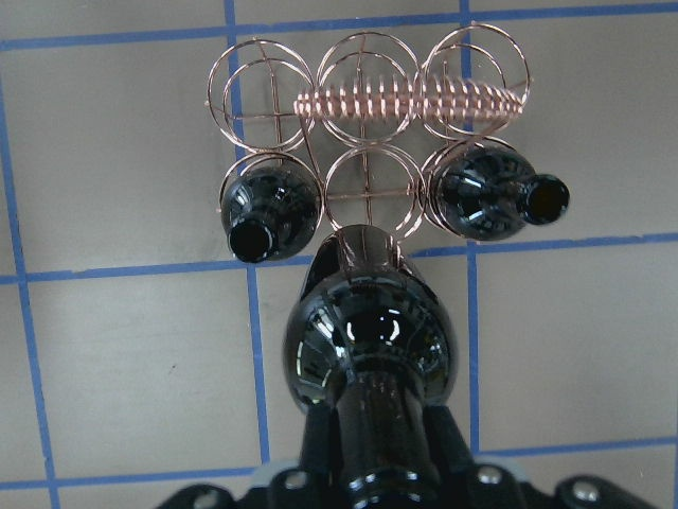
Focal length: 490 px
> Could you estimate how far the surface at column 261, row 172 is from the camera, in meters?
0.353 m
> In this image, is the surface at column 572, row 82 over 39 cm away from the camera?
yes
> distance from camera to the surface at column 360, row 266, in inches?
8.3 in
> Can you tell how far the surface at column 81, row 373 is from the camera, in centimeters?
53.7 cm
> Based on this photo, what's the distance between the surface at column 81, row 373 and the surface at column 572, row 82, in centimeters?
60.5 cm
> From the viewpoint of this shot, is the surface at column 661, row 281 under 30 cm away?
no
